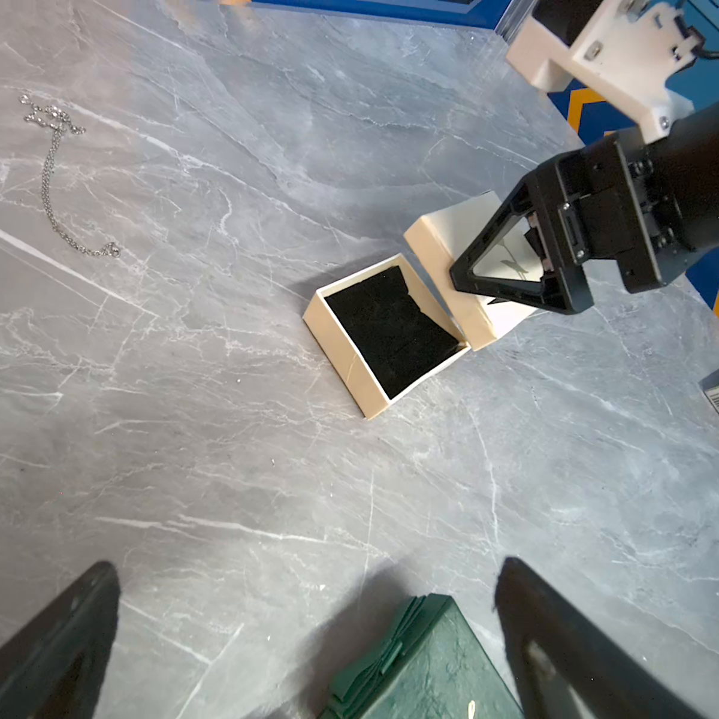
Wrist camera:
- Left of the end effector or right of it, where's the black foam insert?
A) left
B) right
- B
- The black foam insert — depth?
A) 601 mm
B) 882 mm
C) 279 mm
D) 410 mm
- C
